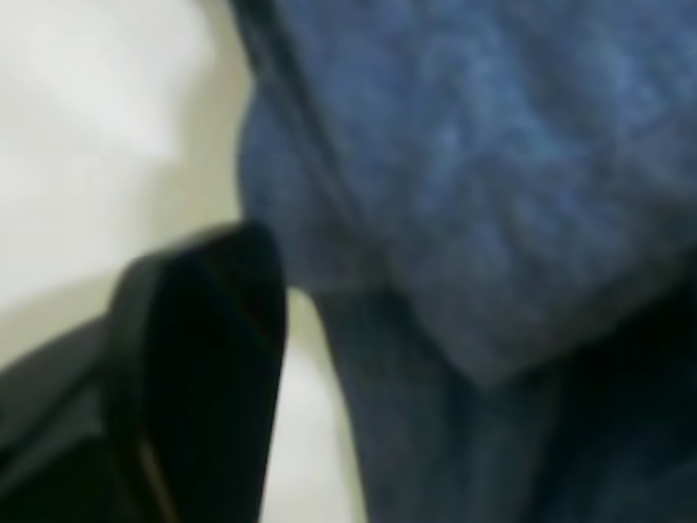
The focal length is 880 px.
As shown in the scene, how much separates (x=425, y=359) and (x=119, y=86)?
68 mm

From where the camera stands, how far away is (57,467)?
80 mm

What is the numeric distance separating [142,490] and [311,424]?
0.074 m

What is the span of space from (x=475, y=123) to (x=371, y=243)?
24mm

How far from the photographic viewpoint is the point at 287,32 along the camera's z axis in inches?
5.19

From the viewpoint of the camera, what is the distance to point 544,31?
0.119m

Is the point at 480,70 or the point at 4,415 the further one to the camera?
the point at 480,70

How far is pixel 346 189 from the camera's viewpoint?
0.428 feet

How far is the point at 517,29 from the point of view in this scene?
0.120 meters

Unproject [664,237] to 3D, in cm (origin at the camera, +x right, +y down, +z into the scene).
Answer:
(4.3, -0.3, 11.4)

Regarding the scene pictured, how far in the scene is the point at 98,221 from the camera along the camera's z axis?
0.163m

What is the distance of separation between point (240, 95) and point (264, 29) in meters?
0.018

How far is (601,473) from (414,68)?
2.77 inches

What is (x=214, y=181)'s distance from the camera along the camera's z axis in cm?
16.1

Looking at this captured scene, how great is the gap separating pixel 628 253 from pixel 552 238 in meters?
0.011

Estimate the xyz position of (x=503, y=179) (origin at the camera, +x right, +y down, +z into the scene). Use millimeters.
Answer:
(21, -11, 119)

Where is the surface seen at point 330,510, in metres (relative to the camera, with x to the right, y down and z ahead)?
(-0.003, 0.046, 0.163)

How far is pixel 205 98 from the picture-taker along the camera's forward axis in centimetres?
15.9

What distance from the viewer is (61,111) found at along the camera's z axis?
16.1 cm
